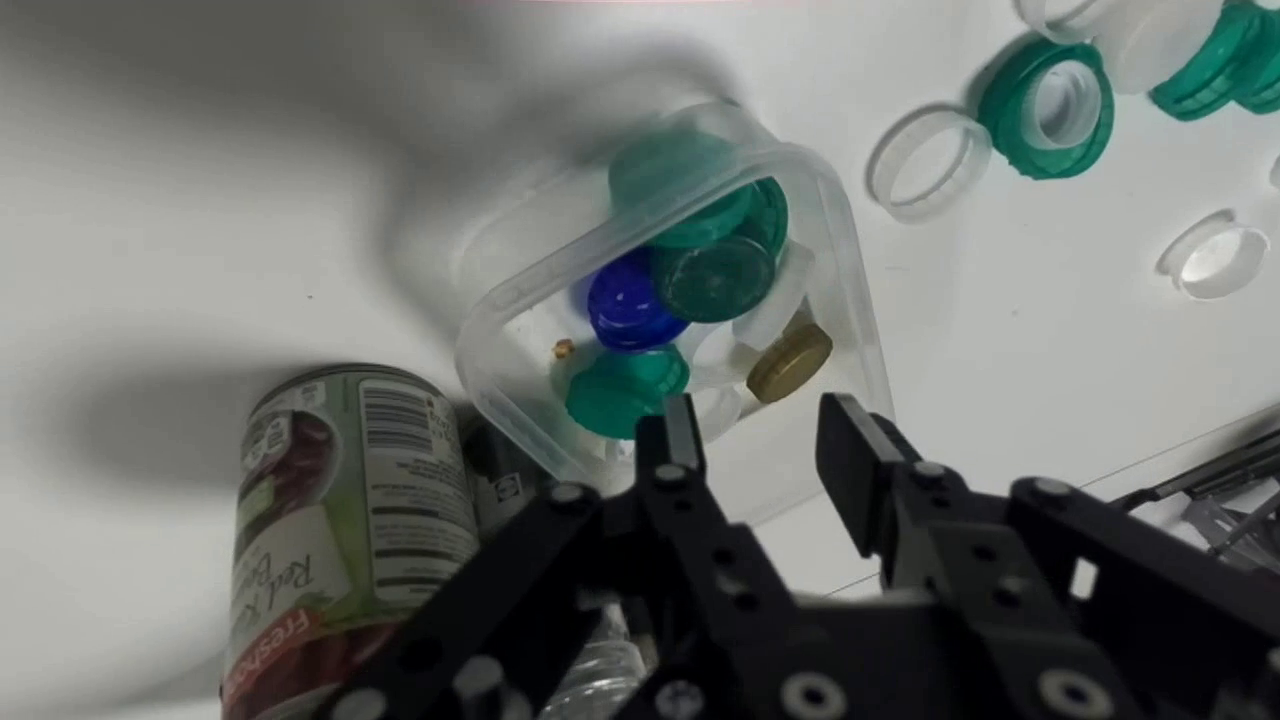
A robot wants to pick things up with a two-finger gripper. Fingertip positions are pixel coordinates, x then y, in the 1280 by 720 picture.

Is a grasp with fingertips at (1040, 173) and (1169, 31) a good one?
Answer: No

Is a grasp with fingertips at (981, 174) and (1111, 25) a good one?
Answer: Yes

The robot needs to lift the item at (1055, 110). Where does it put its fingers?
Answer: [[972, 179], [1116, 12]]

